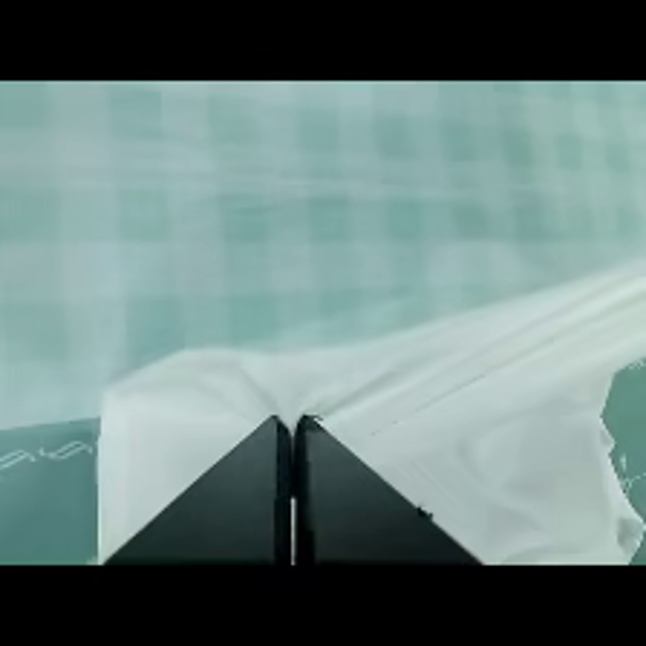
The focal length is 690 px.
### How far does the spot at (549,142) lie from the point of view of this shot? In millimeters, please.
About 676 mm.

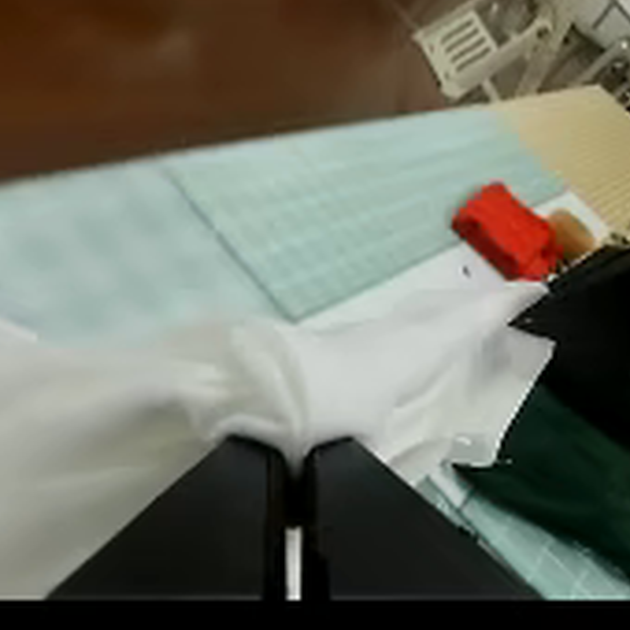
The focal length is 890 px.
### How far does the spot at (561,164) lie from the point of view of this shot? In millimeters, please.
About 1961 mm.

